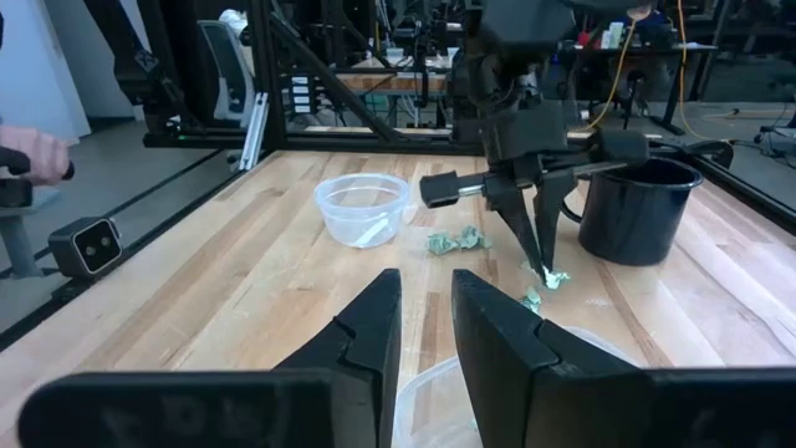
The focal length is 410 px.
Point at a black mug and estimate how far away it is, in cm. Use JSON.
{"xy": [634, 204], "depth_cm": 39.1}
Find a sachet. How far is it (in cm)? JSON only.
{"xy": [555, 279], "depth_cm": 38.0}
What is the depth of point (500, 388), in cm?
7.4
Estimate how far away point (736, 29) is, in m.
3.789
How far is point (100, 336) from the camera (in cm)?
33.4
